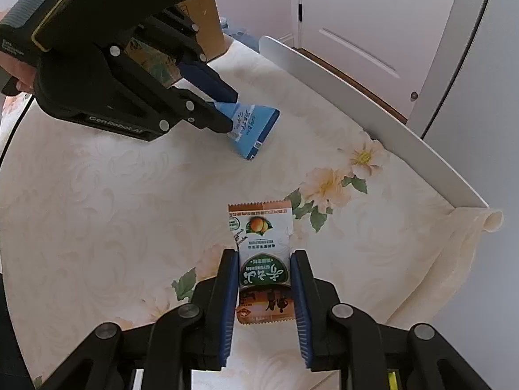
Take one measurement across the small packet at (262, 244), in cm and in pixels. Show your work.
Actual size ≈ 5.2 cm
Endpoints: (259, 202), (269, 321)
Size in pixels = √((269 - 259)² + (321 - 202)²) = 119 px
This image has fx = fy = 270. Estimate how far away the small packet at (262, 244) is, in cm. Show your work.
Depth = focal length × actual size / size in pixels = 270 × 5.2 / 119 = 11.8 cm
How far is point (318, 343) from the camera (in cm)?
6.5
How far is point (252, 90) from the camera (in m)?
0.252
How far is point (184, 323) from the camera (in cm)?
6.9
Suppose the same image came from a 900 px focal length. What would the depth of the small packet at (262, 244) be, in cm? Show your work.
Depth = focal length × actual size / size in pixels = 900 × 5.2 / 119 = 39.3 cm
